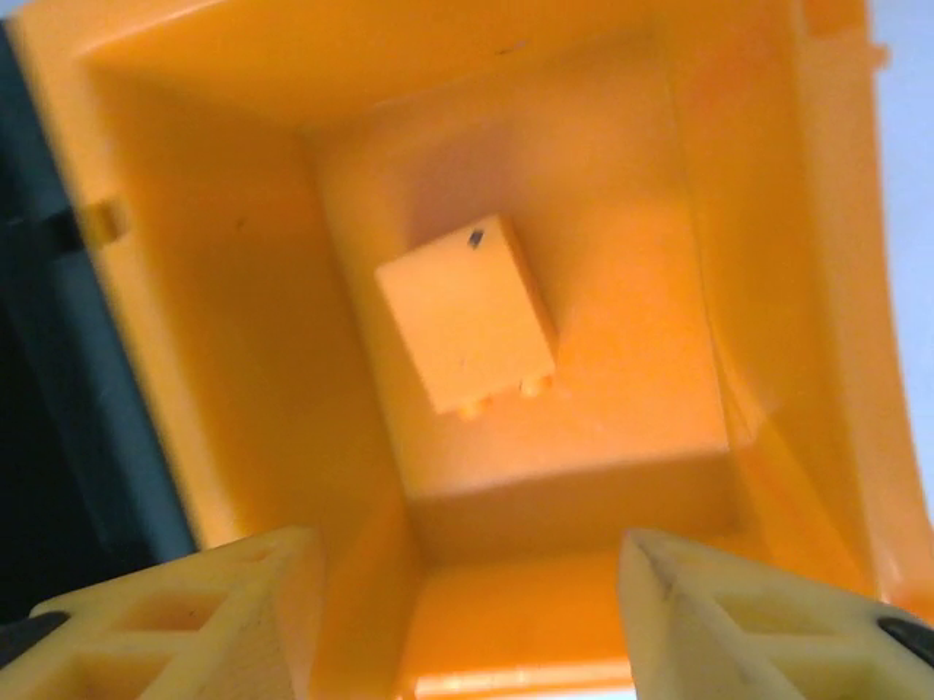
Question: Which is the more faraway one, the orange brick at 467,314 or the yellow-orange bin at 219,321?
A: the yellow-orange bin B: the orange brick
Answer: B

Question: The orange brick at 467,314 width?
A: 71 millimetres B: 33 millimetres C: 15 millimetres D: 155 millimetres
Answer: B

